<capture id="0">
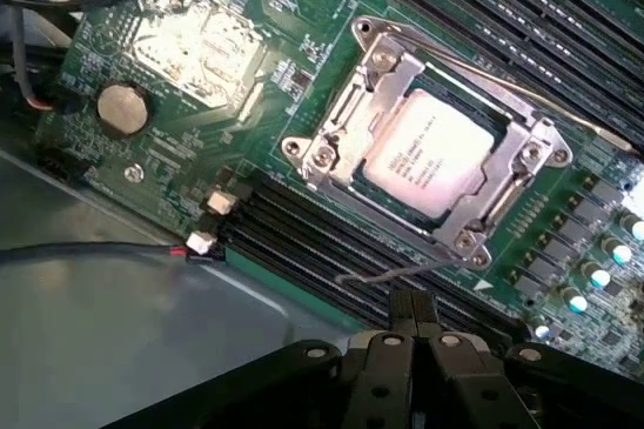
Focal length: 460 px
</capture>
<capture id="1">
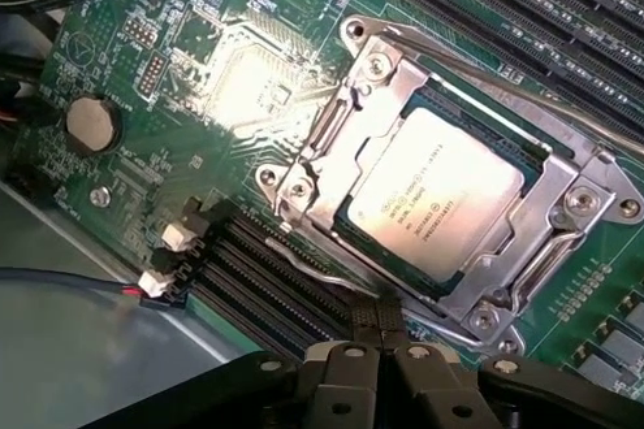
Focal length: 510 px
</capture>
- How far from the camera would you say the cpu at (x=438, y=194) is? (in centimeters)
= 14.7
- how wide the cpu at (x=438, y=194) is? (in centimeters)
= 3.7
